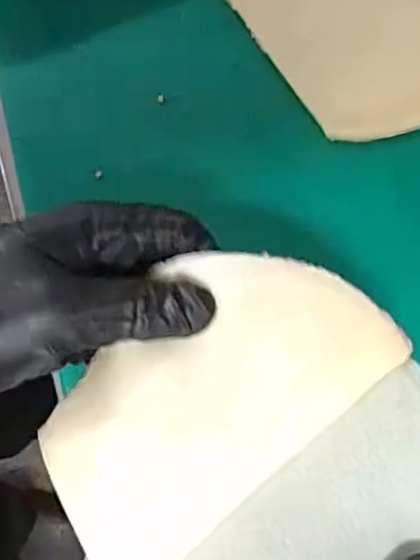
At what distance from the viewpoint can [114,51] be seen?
0.35 metres

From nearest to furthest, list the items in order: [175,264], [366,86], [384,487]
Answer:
[175,264] → [384,487] → [366,86]

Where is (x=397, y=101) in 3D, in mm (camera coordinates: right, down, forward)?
(106, -101, 341)

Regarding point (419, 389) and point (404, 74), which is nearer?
point (419, 389)

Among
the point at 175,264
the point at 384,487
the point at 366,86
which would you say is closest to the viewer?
the point at 175,264

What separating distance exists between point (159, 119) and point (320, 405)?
0.18 metres

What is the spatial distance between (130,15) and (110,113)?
64 mm

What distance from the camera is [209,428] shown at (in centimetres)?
25.8

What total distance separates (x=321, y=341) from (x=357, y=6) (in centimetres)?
21.3

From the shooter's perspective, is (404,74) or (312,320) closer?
(312,320)

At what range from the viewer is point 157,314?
227mm

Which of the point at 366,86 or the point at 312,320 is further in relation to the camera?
the point at 366,86

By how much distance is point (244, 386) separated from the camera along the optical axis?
0.848 feet

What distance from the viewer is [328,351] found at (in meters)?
0.26

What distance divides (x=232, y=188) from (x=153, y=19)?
11.4 cm

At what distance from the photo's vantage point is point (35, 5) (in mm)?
356

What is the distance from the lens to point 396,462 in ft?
0.88

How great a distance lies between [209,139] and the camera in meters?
0.35

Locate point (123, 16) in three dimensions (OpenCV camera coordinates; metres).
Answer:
(-0.051, -0.157, 0.357)

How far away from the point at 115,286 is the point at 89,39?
194 mm

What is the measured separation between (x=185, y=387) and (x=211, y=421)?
19mm

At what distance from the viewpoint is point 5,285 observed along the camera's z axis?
0.21 meters

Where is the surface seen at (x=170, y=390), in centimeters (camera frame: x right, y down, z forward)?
(-1.5, 4.2, 24.9)
